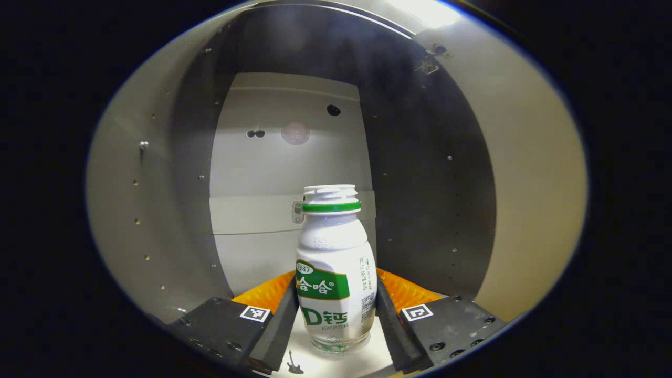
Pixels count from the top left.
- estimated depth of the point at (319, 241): 9 cm
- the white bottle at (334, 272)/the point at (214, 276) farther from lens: the point at (214, 276)
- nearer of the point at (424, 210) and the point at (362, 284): the point at (362, 284)
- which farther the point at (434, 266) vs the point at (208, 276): the point at (434, 266)
